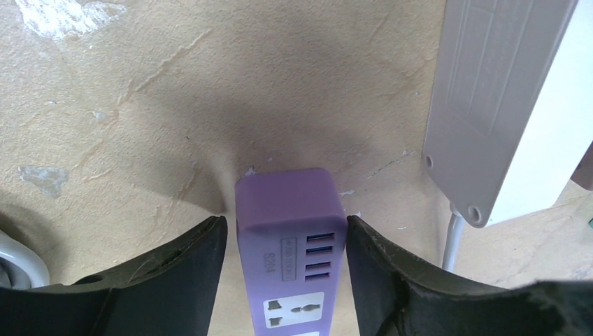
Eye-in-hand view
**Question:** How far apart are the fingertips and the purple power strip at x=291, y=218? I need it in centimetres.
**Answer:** 2.9 centimetres.

